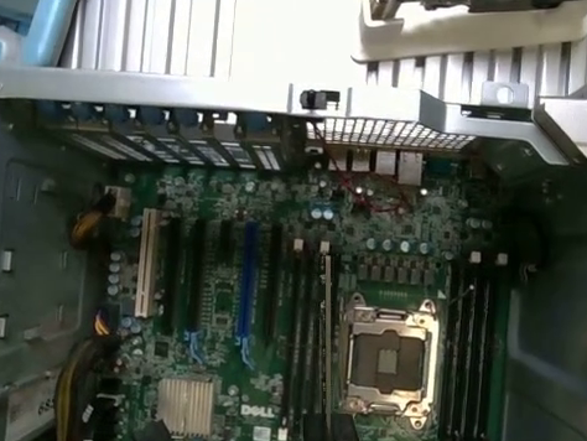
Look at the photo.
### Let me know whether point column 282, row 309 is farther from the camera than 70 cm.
Nope.

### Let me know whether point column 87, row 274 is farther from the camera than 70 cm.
Nope.

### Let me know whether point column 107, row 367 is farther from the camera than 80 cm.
Nope.

